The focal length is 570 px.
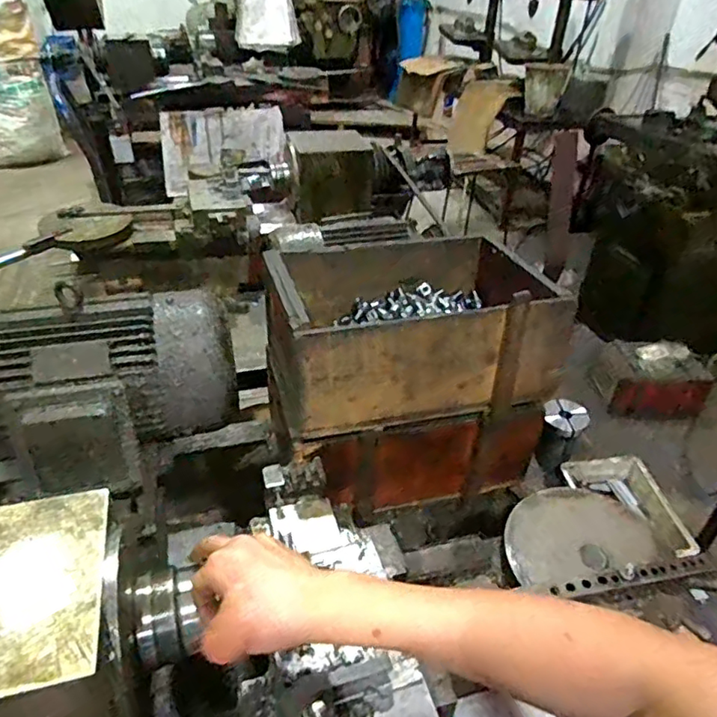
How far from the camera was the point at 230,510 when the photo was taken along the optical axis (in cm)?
152.7

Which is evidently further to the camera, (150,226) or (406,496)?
(150,226)

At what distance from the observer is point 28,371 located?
25.67 inches

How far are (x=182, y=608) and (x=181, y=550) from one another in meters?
0.720

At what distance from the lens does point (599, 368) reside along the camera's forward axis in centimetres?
224.8

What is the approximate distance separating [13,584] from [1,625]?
0.102 ft

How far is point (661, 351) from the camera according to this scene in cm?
220.5

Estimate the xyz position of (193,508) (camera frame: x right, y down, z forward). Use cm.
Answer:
(-42.6, 38.8, 148.2)

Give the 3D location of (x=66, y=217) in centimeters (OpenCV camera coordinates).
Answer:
(-68.9, -33.4, 135.6)

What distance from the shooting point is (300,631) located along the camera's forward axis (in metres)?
0.381

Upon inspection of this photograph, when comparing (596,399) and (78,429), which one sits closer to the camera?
(78,429)

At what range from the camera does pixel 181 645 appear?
0.439 m

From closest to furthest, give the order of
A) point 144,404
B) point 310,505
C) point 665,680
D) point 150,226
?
point 665,680
point 310,505
point 144,404
point 150,226

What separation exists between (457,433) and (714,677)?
0.469 metres

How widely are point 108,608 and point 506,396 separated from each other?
52.9cm

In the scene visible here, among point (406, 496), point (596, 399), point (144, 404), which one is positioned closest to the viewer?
point (144, 404)

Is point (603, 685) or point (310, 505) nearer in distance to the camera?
point (603, 685)

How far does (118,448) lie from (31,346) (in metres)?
0.158

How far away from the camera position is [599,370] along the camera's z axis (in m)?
2.256

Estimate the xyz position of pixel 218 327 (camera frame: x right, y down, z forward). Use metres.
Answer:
(-0.177, -0.039, 0.723)

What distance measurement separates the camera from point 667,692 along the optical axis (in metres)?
0.323

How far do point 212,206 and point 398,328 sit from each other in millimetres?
756

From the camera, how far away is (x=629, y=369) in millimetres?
2254
